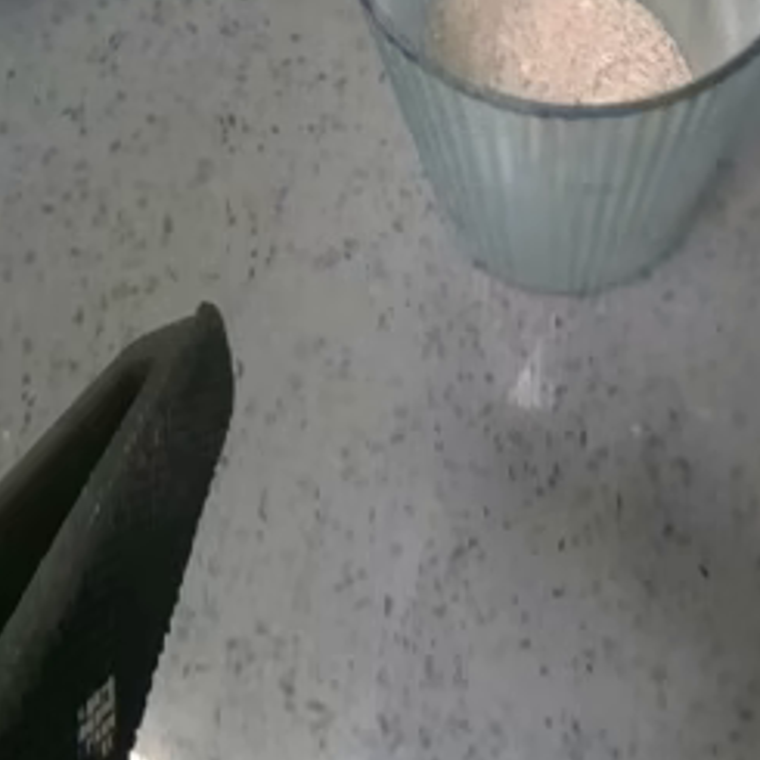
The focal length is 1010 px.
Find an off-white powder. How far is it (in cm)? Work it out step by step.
Pixel: (541, 32)
Edge pixels: (437, 0), (687, 62)
Apparent size = √((687 - 437)² + (62 - 0)²) = 258 px
True size ≈ 6.5 cm
Distance from the camera = focal length × true size / apparent size = 1010 × 6.5 / 258 = 25.4 cm
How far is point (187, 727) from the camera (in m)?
0.25
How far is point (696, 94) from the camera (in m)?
0.17
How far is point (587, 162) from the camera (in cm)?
18.3
